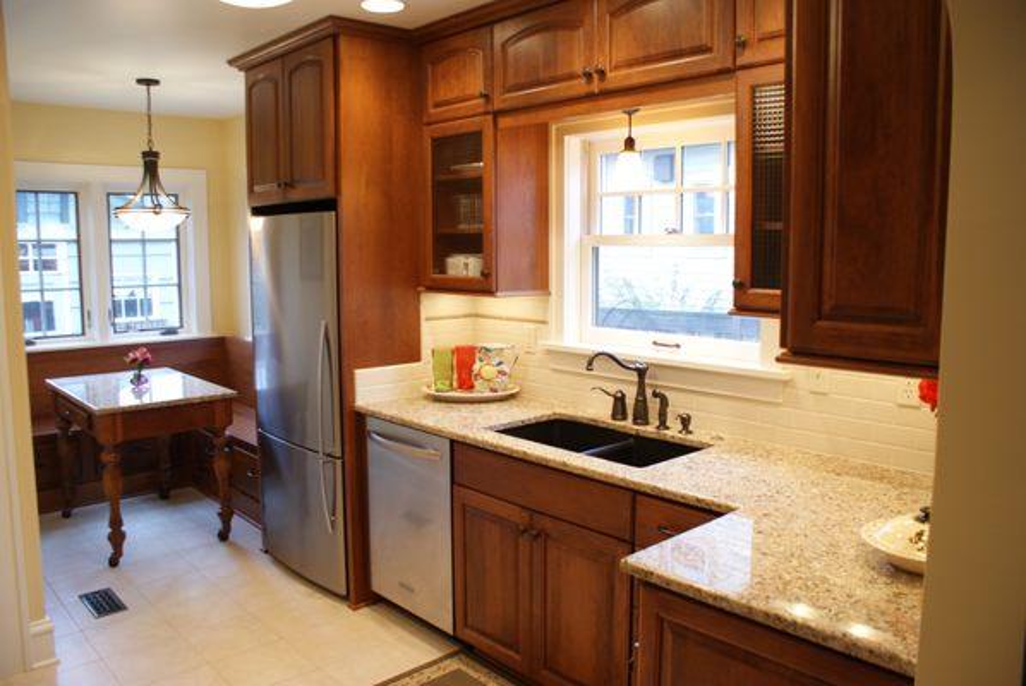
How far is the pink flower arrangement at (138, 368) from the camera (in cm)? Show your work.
Edges: (138, 346), (138, 386)
True size ≈ 21.2 cm
Size in the image = 386 - 346 = 40 px
Focal length ≈ 840 px
Distance = focal length · true size / size in the image = 840 · 21.2 / 40 = 445.2 cm
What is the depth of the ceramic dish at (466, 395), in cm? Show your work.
Edges: (424, 395), (517, 394)
True size ≈ 38.4 cm
Size in the image = √((517 - 424)² + (395 - 394)²) = 93 px
Distance = focal length · true size / size in the image = 840 · 38.4 / 93 = 346.8 cm
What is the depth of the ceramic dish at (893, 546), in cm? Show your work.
Edges: (861, 535), (929, 535)
True size ≈ 14.4 cm
Size in the image = 929 - 861 = 68 px
Distance = focal length · true size / size in the image = 840 · 14.4 / 68 = 177.9 cm
